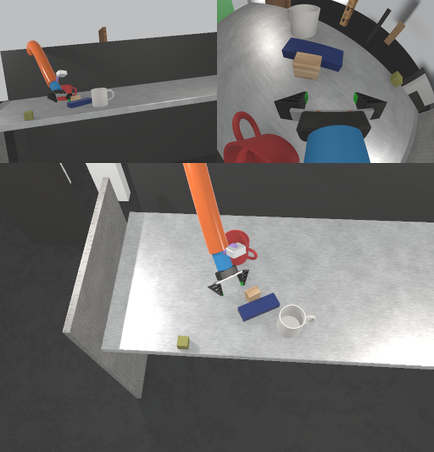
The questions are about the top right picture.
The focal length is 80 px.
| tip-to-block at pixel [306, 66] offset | Left 3.7 centimetres; up 4.7 centimetres; forward 0.6 centimetres |
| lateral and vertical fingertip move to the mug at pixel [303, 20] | Left 6.1 centimetres; up 14.1 centimetres |
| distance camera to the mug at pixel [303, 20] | 15.5 centimetres |
